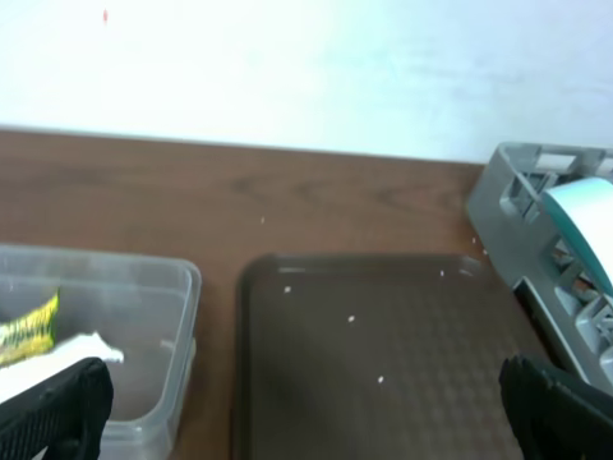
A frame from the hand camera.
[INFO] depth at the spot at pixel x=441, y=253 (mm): 494
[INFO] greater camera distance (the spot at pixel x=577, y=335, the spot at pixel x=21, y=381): spot at pixel x=577, y=335
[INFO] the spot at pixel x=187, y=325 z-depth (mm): 289
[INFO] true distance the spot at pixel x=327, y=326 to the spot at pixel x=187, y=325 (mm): 162
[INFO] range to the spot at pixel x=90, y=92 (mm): 558
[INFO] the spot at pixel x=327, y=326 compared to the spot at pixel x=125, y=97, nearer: spot at pixel x=327, y=326
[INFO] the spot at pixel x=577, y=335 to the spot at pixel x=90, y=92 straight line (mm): 638
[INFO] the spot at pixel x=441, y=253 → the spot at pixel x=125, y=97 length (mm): 464
